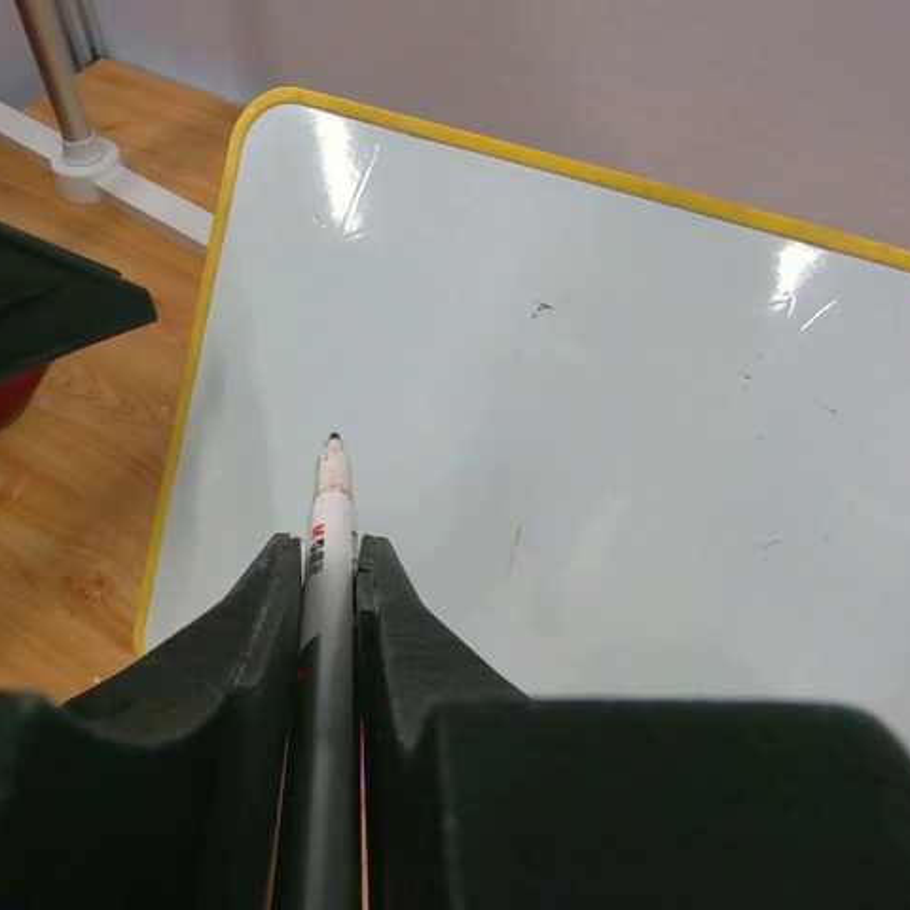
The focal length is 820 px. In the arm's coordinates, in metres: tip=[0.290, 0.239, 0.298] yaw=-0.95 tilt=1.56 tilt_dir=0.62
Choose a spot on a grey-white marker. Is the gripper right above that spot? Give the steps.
Grey-white marker: at (332, 505)
Going straight down, the gripper lands at: (367, 889)
Gap right in the image ≈ -0.002 m
Gap up in the image ≈ 0.016 m
Image right, in the arm's axes = (cos(yaw), sin(yaw)) = (cos(-0.95), sin(-0.95)) = (0.582, -0.813)
Image up, in the arm's axes = (-sin(yaw), cos(yaw)) = (0.813, 0.582)
Move = gap right · image right + gap up · image up = -0.002 · (0.582, -0.813) + 0.016 · (0.813, 0.582) = (0.012, 0.011) m
Target = tip + move = (0.290, 0.239) + (0.012, 0.011) = (0.302, 0.250) m
Distance to move = √(0.012² + 0.011²) = 0.016 m
Lined up (within 0.02 m)? 0.016 < 0.02, so yes
